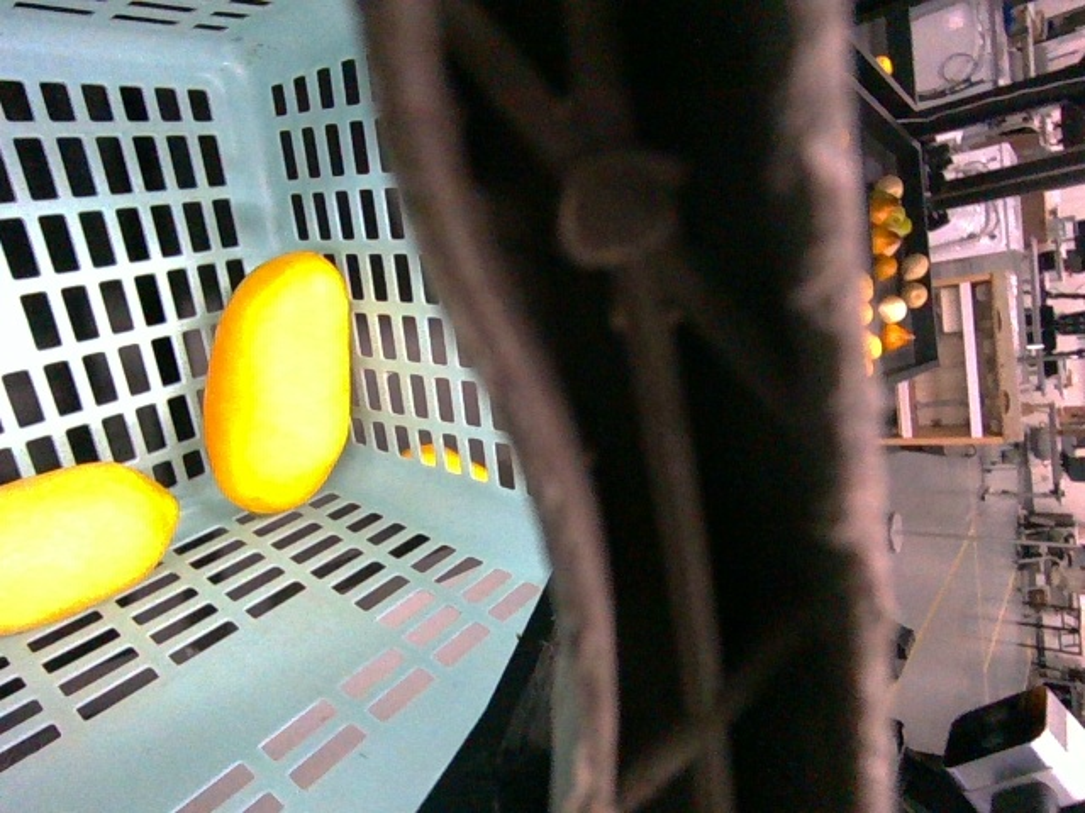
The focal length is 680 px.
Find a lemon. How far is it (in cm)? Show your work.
Position in the image: (77, 542)
Edge pixels: (62, 470), (98, 602)
Size in the image = √((98 - 62)² + (602 - 470)²) = 137 px
Physical size ≈ 5.1 cm
Depth = focal length · physical size / size in the image = 680 · 5.1 / 137 = 25.3 cm
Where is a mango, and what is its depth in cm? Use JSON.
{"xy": [275, 381], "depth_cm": 28.1}
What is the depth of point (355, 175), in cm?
28.3
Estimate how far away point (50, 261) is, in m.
0.255
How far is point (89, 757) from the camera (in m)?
0.213
